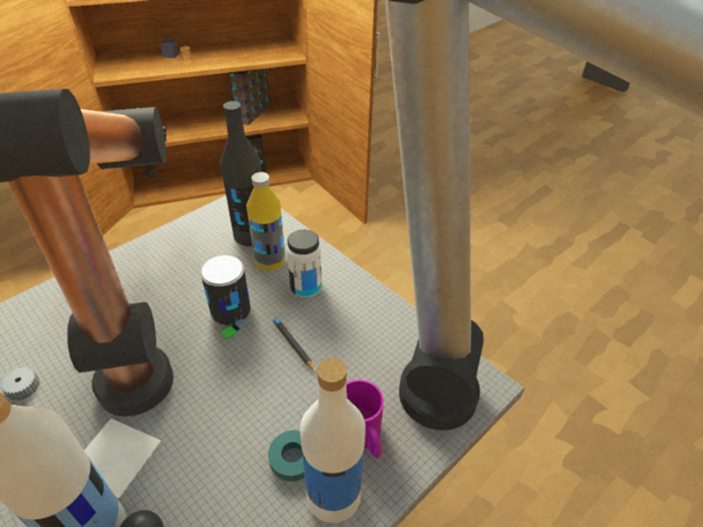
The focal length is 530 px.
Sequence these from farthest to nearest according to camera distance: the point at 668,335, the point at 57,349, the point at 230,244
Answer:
the point at 668,335
the point at 230,244
the point at 57,349

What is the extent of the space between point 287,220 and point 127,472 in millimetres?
607

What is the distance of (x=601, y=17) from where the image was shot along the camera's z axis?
16.10 inches

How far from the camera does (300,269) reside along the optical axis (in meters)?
0.966

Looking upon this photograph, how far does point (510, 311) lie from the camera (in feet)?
5.929

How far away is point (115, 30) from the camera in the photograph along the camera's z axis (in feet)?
6.349

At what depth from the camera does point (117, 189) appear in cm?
205.6

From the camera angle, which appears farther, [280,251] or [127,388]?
[280,251]

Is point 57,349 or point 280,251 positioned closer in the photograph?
point 57,349

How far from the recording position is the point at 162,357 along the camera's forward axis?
0.876m

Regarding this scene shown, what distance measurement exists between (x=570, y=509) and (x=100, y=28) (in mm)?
2134

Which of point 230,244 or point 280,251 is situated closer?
point 280,251

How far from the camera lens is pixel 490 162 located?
8.084ft

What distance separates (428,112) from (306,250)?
1.545 feet

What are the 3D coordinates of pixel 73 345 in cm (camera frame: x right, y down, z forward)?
(-38.4, 11.3, 73.9)

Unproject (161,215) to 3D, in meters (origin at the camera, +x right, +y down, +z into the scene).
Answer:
(-0.763, -0.192, 2.145)

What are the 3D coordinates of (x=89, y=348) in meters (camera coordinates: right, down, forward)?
(-0.364, 0.118, 0.743)

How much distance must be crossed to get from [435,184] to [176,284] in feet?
2.159

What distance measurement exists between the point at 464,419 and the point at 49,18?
1.639 meters

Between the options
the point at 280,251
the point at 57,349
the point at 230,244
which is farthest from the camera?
the point at 230,244

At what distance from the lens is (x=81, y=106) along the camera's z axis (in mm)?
1790

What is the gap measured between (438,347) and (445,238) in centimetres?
19.0

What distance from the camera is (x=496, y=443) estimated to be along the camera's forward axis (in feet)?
4.783
